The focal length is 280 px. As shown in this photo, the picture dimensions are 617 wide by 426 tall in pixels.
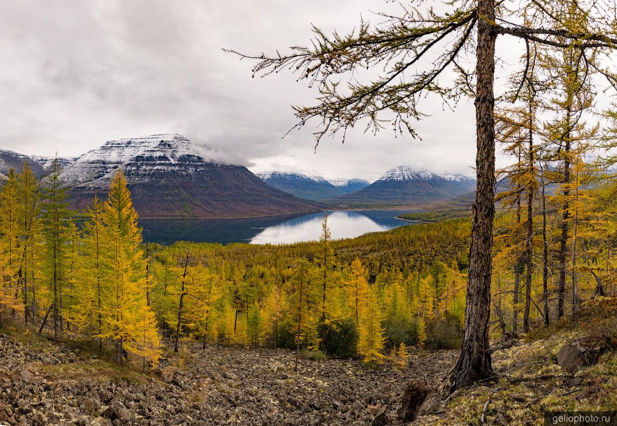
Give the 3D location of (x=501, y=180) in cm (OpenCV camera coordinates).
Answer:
(728, -123, 1074)

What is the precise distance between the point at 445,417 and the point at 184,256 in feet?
86.5

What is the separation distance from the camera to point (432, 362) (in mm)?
24156

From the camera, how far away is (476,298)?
5957mm

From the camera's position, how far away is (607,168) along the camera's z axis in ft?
30.3

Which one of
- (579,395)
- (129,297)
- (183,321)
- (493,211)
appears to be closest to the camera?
(579,395)

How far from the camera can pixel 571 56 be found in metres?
4.62

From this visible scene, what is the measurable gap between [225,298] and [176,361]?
62.5 feet

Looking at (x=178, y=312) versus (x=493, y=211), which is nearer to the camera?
(x=493, y=211)

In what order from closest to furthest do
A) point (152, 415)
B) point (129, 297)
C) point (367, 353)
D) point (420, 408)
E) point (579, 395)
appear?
1. point (579, 395)
2. point (420, 408)
3. point (152, 415)
4. point (129, 297)
5. point (367, 353)

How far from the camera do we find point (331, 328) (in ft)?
93.4

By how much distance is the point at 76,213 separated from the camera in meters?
19.6

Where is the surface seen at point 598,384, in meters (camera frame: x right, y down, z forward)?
(4.43, 2.61, 4.35)

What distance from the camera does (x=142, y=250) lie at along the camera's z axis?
18.9 meters

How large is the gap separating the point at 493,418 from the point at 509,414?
10.0 inches

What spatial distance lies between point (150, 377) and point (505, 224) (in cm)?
2218

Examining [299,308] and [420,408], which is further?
[299,308]

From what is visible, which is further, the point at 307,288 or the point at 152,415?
the point at 307,288

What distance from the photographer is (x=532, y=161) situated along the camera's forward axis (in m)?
12.2

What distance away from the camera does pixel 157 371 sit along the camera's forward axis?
54.0ft

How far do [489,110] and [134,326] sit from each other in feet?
60.4

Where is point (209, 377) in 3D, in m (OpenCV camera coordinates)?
(-6.17, 10.25, 17.73)

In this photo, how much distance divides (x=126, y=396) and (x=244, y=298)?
24304 millimetres
